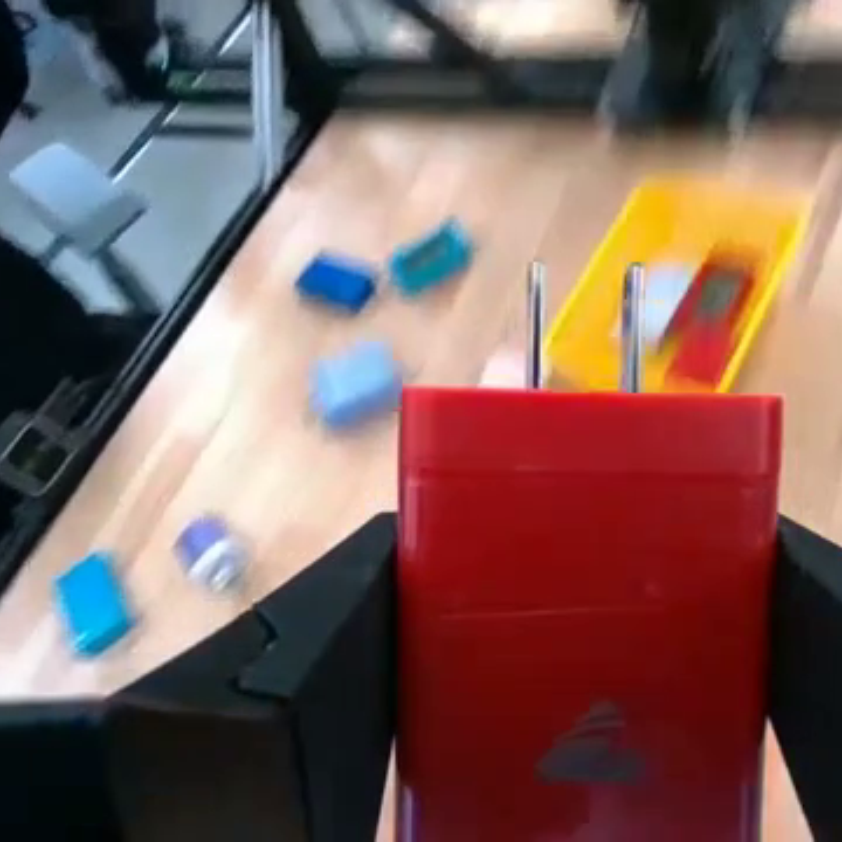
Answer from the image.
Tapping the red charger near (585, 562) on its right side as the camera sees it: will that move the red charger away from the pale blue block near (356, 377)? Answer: no
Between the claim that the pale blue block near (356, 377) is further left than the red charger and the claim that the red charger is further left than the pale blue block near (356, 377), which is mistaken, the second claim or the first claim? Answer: the second claim
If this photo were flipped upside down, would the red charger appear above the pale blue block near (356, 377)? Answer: yes
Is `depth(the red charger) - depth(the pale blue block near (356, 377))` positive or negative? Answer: negative
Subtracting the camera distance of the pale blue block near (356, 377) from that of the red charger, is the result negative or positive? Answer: negative
